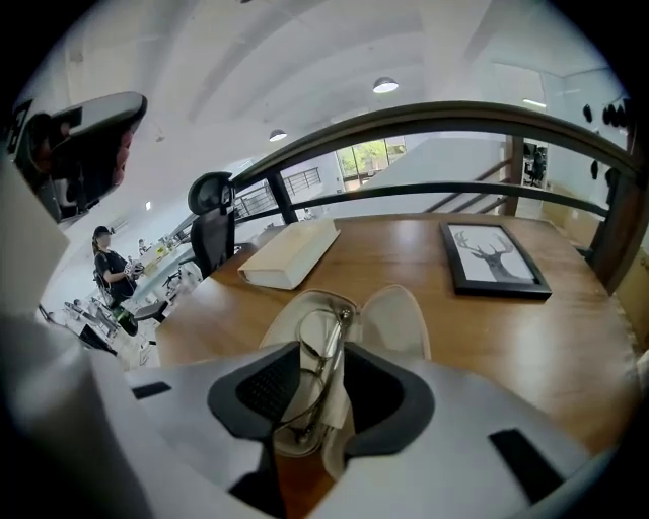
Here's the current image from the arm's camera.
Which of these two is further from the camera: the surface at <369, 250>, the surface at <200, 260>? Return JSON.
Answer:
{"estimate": "surface at <200, 260>"}
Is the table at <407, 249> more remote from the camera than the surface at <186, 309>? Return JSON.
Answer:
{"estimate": false}
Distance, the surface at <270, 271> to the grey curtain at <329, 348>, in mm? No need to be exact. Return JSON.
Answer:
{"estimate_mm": null}
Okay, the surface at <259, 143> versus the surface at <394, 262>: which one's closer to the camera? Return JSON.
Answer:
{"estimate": "surface at <394, 262>"}
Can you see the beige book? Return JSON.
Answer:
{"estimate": true}
